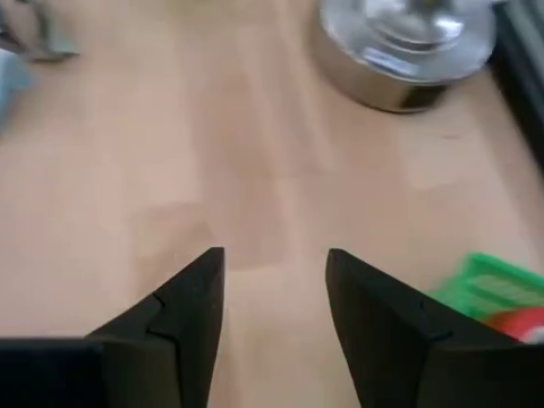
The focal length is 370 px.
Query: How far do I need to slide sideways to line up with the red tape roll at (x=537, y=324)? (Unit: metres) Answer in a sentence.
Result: Measured left/right from the fingertips, the red tape roll at (x=537, y=324) sits 0.127 m to the right.
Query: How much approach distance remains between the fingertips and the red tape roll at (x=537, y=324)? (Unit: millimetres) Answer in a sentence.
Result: Only counting the approach direction, the red tape roll at (x=537, y=324) is forward of the fingertip plane by 46 mm.
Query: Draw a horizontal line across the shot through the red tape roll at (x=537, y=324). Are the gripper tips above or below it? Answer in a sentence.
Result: The gripper tips appear above the red tape roll at (x=537, y=324) in the shot.
